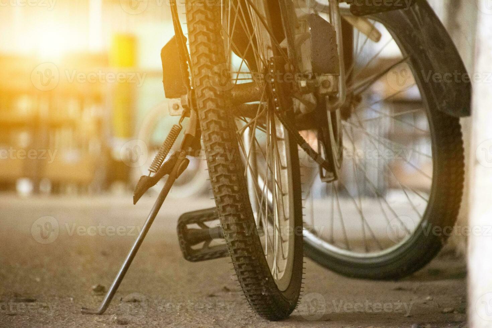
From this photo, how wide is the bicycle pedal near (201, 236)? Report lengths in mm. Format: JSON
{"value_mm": 72}

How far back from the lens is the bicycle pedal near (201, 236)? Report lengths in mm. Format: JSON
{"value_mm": 1036}

